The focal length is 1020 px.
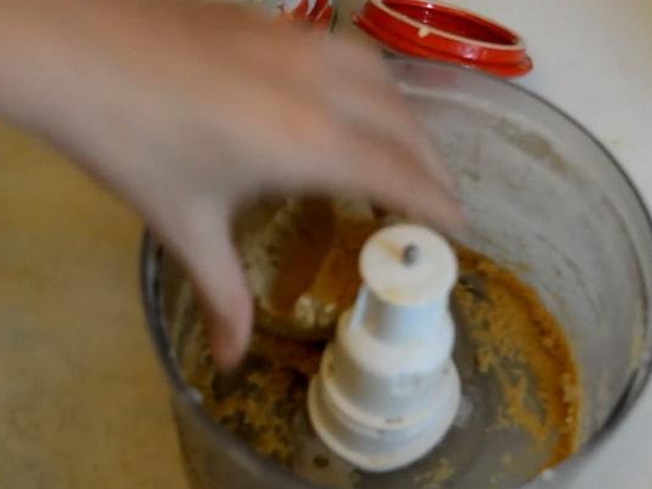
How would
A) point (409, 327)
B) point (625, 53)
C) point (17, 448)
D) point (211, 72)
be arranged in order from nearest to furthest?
point (211, 72)
point (409, 327)
point (17, 448)
point (625, 53)

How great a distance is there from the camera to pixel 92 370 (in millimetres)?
421

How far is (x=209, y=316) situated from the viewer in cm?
31

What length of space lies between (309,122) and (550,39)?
0.29m

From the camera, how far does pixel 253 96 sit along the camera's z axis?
0.27 m

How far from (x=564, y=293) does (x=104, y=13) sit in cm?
25

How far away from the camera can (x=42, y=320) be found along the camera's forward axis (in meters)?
0.43

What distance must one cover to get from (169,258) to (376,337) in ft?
0.24

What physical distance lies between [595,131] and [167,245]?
281 millimetres

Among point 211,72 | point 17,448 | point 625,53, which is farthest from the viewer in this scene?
point 625,53

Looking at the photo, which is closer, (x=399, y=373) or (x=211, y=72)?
(x=211, y=72)

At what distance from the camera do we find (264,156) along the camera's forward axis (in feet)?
0.90

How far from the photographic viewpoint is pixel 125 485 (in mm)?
398

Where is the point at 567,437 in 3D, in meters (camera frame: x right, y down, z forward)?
(0.10, 0.08, 0.40)

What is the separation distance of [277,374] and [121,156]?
167 mm

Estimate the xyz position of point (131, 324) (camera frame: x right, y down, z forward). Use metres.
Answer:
(-0.08, 0.03, 0.43)

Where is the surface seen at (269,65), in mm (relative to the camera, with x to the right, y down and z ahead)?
(-16, -49, 283)

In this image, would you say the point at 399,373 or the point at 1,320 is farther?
the point at 1,320

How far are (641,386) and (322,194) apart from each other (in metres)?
0.13

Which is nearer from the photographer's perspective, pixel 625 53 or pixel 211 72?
pixel 211 72

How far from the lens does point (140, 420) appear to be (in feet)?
1.35

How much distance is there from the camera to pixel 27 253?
453 millimetres

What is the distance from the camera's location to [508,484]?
392 millimetres
